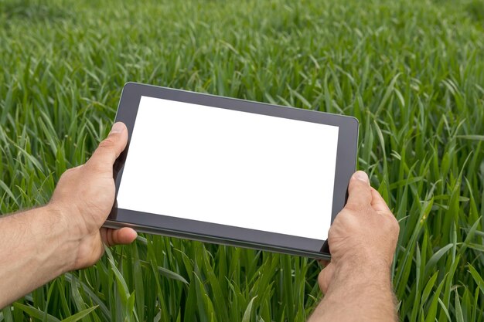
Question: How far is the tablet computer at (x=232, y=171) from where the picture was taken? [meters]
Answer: 0.913 m

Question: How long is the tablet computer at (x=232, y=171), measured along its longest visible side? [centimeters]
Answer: 24.0 cm

